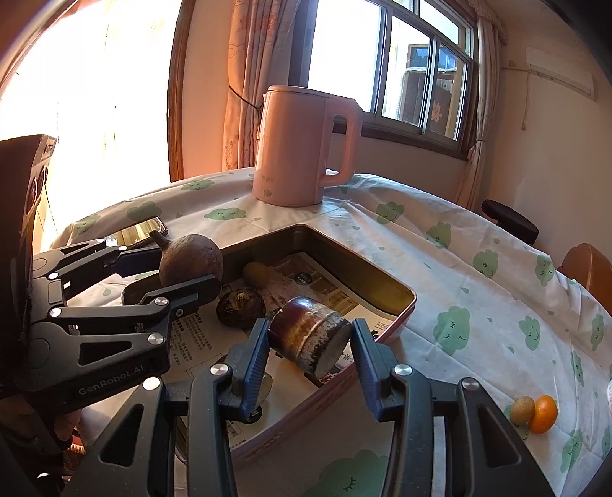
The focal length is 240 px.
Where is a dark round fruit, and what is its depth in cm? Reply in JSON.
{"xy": [240, 307], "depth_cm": 17.9}
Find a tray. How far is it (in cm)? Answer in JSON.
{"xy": [401, 294], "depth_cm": 19.0}
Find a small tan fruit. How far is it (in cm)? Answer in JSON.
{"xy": [255, 273], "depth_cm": 22.0}
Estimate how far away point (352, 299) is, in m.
0.229
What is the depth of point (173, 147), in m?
0.818
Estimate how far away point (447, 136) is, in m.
1.611
